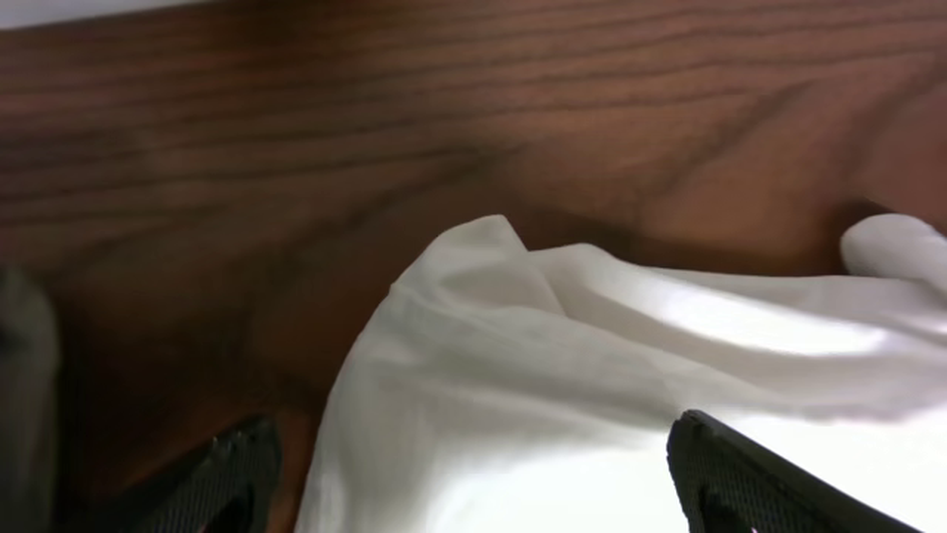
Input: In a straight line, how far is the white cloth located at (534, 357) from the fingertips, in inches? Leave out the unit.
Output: 1.5
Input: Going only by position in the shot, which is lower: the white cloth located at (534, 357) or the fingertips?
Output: the fingertips
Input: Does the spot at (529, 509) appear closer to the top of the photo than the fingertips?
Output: no
